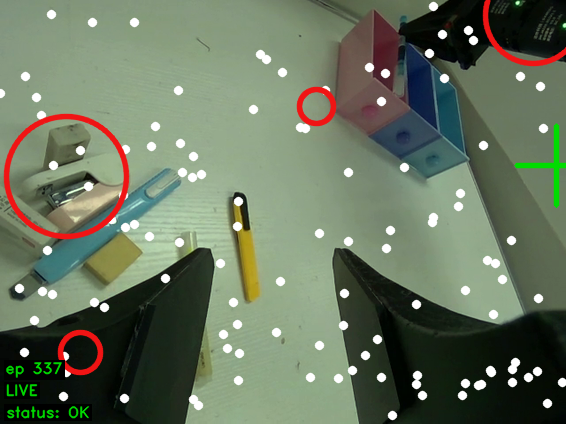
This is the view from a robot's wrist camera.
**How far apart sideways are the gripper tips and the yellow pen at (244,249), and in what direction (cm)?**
Around 3 cm left.

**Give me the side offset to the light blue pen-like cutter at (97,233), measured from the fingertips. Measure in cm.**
13 cm left, roughly.

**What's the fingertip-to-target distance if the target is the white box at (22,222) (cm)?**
I'd put it at 16 cm.

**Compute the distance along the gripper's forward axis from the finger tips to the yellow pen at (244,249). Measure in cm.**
That'd be 10 cm.

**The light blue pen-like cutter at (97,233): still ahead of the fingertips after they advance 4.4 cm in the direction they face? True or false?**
True.

